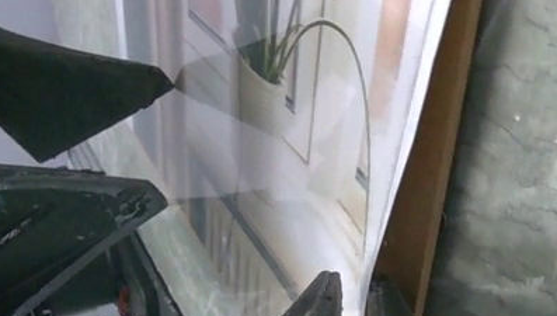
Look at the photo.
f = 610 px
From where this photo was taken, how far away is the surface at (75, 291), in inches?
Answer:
around 20.0 in
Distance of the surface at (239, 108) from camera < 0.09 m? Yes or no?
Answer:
no
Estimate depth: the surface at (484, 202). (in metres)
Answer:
around 0.120 m
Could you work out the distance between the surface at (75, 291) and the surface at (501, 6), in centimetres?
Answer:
around 46.6 cm
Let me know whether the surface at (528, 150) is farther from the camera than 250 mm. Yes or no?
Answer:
no
